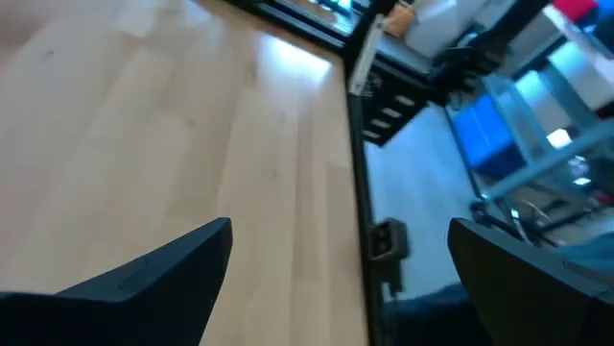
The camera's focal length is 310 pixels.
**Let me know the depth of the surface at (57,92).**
around 32.5 centimetres

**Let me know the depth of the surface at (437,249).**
around 174.1 centimetres

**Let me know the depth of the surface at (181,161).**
around 35.0 centimetres

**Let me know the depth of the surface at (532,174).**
around 188.5 centimetres

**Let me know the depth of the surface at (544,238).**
around 214.4 centimetres

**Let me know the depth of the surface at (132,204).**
around 30.1 centimetres

